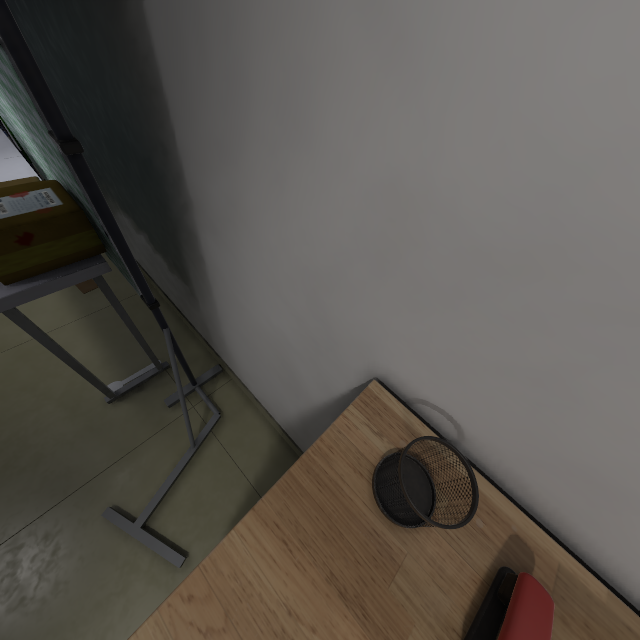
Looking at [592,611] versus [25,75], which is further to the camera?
[25,75]

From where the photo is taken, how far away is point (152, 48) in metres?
0.426

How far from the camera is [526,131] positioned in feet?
0.593

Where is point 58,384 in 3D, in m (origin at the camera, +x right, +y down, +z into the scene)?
(-1.180, 0.291, 1.207)

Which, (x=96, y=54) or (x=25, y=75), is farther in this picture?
(x=96, y=54)

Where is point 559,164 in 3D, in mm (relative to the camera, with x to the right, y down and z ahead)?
(159, -103, 178)

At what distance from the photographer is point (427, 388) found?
1.250ft

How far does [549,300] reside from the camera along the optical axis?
0.221 meters

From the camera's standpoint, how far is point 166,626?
9.84 inches

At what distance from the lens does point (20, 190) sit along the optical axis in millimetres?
647

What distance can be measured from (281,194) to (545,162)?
0.303 metres

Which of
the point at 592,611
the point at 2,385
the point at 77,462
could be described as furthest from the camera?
the point at 2,385

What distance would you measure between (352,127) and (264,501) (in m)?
0.421

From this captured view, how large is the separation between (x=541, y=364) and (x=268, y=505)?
12.99 inches

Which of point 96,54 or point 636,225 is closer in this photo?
point 636,225

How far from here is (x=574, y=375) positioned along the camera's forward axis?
0.237 meters

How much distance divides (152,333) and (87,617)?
1.054m

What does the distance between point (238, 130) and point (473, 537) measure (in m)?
0.621

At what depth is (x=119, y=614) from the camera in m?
0.833

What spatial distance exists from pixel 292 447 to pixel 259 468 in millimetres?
157

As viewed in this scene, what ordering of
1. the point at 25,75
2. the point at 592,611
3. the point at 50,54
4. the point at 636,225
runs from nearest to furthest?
1. the point at 636,225
2. the point at 592,611
3. the point at 25,75
4. the point at 50,54

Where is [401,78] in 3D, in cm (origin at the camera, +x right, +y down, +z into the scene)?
(6.5, -19.4, 21.5)

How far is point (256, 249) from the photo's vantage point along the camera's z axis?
52.2cm
